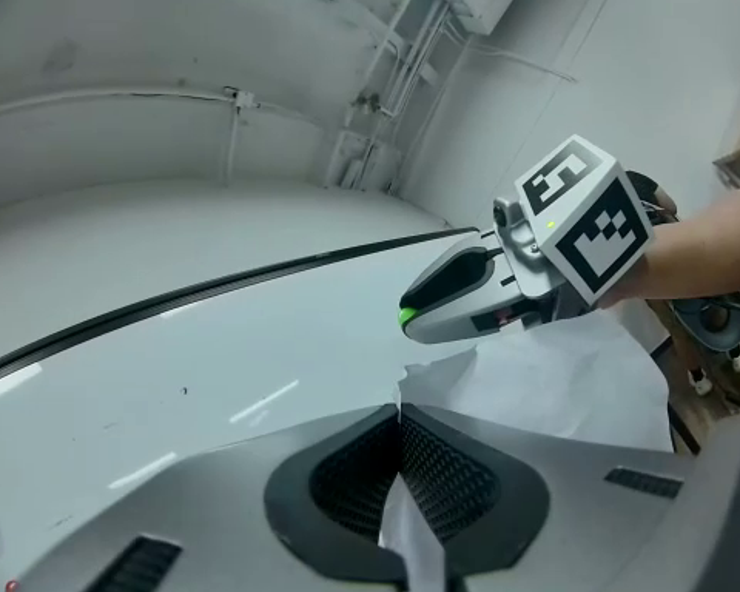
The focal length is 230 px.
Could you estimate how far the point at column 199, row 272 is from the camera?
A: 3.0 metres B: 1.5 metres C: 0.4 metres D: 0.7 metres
D: 0.7 metres
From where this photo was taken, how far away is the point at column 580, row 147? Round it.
0.1 metres
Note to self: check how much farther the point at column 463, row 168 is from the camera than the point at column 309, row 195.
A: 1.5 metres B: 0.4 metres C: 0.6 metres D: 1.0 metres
B: 0.4 metres
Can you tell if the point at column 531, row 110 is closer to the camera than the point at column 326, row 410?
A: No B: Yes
A: No
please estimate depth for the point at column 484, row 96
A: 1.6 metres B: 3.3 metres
A: 1.6 metres
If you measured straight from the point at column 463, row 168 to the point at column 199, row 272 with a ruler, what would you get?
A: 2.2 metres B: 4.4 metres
A: 2.2 metres
